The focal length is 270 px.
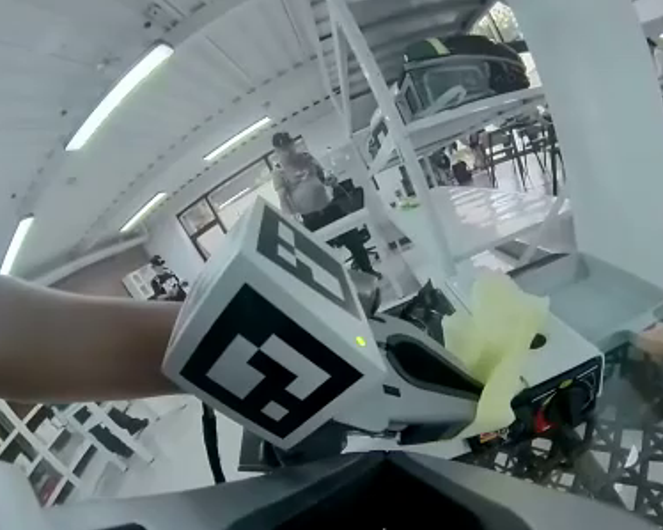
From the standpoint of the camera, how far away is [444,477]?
0.061 m

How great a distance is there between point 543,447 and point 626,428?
0.294ft

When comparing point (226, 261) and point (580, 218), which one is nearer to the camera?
point (226, 261)

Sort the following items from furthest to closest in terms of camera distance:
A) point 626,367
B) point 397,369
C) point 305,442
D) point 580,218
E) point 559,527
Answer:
point 580,218 → point 626,367 → point 397,369 → point 305,442 → point 559,527

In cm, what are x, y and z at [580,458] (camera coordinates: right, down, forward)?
(22.3, 16.9, 13.5)

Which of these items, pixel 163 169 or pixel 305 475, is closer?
pixel 305 475

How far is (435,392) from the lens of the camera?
5.34 inches

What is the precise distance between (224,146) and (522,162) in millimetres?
4441

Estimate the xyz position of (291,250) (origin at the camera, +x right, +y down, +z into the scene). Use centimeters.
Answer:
(-1.5, -0.6, 10.7)

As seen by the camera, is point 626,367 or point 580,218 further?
point 580,218

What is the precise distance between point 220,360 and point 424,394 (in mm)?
108

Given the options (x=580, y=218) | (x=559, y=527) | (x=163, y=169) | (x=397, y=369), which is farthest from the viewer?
(x=163, y=169)

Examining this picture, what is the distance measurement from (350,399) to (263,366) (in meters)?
0.034

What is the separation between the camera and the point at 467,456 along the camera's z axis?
188 mm

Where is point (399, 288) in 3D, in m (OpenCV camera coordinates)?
(0.580, 0.188, 2.241)

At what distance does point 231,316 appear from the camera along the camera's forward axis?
0.084m

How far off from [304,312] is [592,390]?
0.260 metres

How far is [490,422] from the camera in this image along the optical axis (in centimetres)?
12.9

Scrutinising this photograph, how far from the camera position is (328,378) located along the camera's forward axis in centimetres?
8.8

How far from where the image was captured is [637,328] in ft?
0.543

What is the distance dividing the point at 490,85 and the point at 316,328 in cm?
93.9

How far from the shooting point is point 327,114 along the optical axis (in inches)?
193.78

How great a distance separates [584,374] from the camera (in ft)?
0.477
